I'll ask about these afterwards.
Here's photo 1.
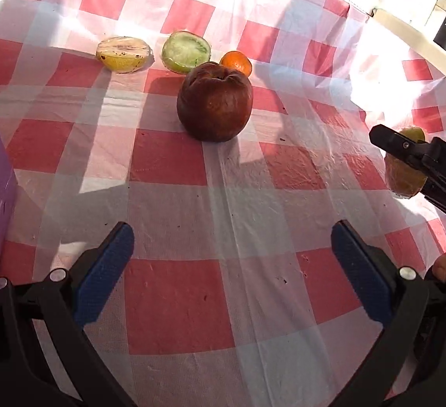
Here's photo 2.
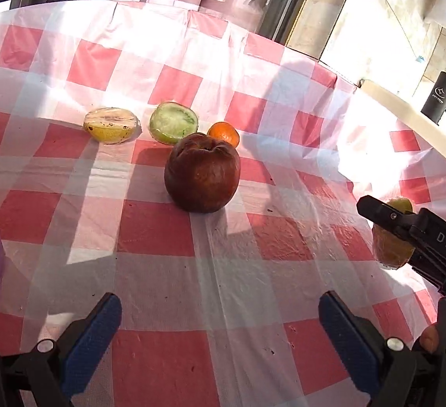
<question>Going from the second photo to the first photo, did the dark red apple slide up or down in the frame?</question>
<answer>Up</answer>
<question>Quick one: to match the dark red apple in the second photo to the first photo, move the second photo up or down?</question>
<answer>Up</answer>
